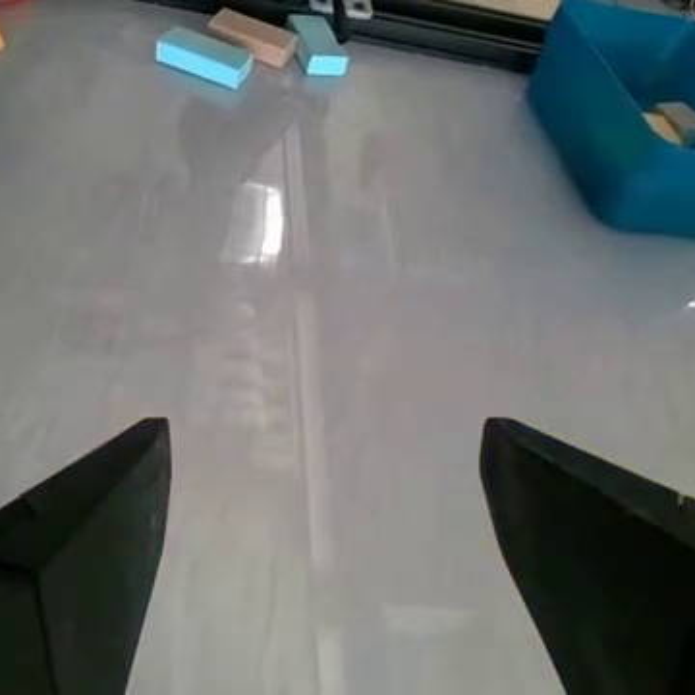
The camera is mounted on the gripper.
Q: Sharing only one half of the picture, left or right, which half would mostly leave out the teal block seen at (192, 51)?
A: Right.
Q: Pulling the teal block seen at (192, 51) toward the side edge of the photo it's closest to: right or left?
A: Left.
